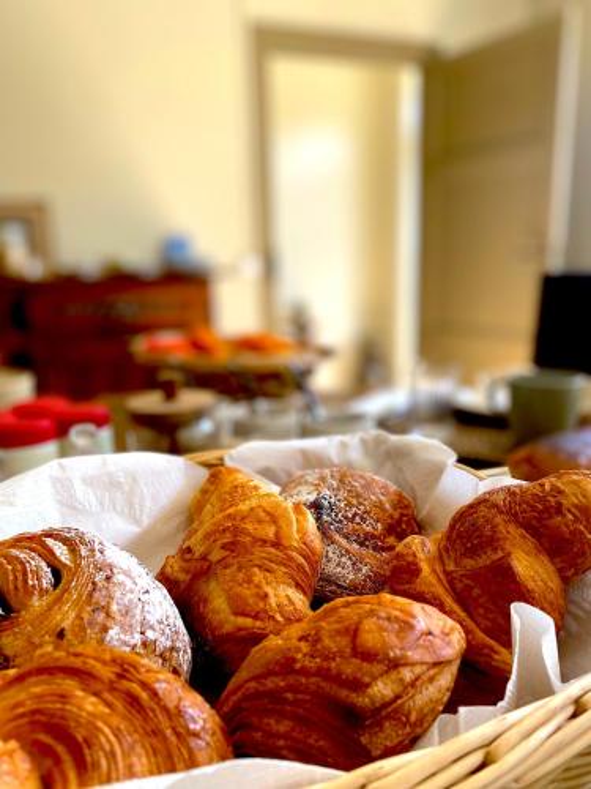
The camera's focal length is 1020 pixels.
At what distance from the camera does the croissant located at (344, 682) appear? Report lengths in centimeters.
41.9

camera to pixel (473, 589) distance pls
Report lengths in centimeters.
46.3

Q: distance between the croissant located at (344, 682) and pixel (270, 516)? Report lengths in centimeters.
9.1

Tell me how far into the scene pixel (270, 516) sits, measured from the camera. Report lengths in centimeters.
47.9

